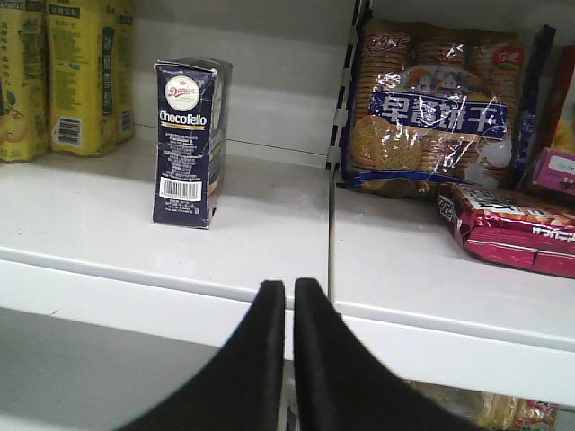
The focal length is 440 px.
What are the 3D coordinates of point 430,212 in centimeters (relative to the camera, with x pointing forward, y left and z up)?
(45.5, -14.8, -1.2)

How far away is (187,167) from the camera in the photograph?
0.322 m

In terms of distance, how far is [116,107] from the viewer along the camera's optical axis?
524 mm

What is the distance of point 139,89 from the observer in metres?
0.579

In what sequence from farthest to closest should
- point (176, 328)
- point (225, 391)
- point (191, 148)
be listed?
point (191, 148)
point (176, 328)
point (225, 391)

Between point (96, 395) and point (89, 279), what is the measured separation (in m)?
0.373

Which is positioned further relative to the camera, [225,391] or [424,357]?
[424,357]

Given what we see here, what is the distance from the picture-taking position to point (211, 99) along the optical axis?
0.311m

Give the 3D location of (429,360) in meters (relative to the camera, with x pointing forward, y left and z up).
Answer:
(0.248, -0.080, -0.089)

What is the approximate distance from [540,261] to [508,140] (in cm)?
18.2

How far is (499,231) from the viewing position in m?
0.323

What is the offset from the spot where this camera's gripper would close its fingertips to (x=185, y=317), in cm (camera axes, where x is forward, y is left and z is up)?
(14.5, 6.0, -4.0)

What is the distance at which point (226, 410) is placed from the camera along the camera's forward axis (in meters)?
0.061

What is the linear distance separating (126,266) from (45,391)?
402 mm

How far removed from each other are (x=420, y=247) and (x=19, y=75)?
1.287ft

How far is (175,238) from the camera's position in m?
0.324

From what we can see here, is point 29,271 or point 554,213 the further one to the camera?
point 554,213

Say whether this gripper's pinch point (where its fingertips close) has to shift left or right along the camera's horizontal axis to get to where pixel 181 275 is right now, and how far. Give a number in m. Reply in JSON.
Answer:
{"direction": "left", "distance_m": 0.066}

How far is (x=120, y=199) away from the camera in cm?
38.4

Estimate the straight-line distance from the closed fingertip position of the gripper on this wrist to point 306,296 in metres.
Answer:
0.020

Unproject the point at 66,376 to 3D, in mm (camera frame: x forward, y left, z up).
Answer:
(582, 288, -230)

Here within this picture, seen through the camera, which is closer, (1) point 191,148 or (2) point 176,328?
(2) point 176,328

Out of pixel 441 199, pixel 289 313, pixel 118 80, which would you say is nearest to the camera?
pixel 289 313

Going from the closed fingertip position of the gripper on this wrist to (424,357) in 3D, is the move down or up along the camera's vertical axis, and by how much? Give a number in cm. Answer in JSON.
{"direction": "down", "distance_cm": 5.8}

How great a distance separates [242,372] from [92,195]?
0.352 metres

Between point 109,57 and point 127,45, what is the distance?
58mm

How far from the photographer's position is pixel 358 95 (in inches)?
19.36
